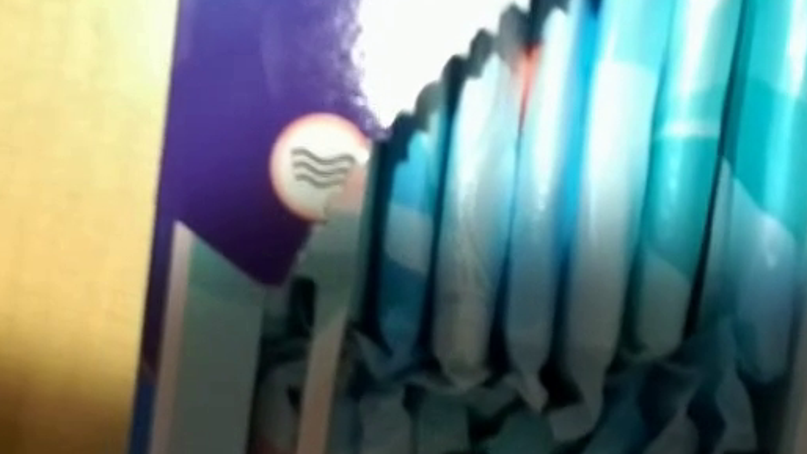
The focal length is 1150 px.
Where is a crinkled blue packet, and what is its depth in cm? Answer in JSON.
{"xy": [479, 184], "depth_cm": 16.5}
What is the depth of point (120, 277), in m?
0.31
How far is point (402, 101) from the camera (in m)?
0.16
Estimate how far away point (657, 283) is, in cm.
16.9
